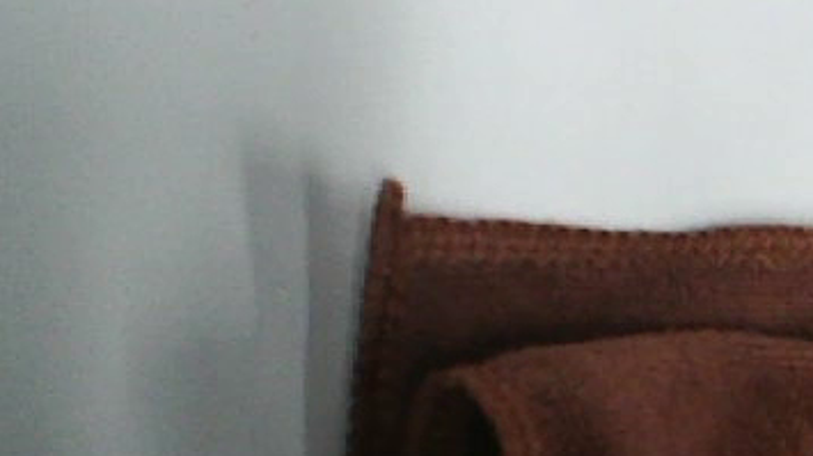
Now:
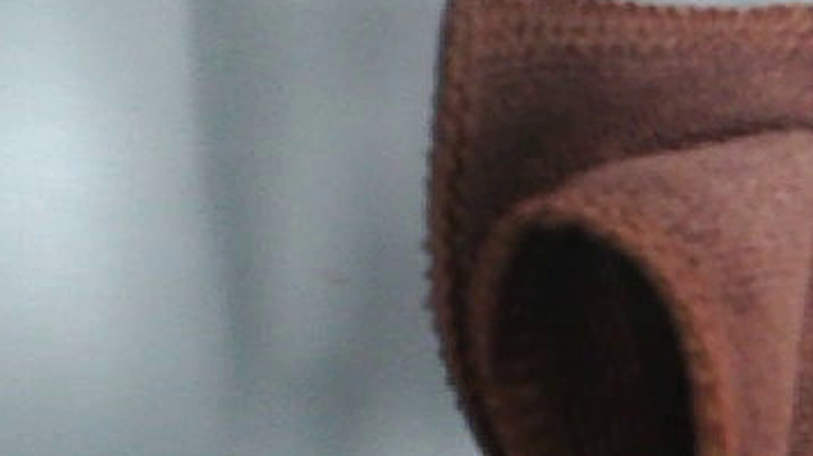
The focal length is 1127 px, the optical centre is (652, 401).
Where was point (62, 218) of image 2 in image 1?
out of view
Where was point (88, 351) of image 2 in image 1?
out of view
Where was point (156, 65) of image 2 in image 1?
out of view
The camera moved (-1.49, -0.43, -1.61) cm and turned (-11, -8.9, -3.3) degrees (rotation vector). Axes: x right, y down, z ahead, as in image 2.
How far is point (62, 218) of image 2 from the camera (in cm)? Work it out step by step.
Same point in image 1: out of view, so can't triangulate
Depth ≈ 12.9 cm
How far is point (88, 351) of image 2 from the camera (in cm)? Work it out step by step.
Same point in image 1: out of view, so can't triangulate
Depth ≈ 13.4 cm
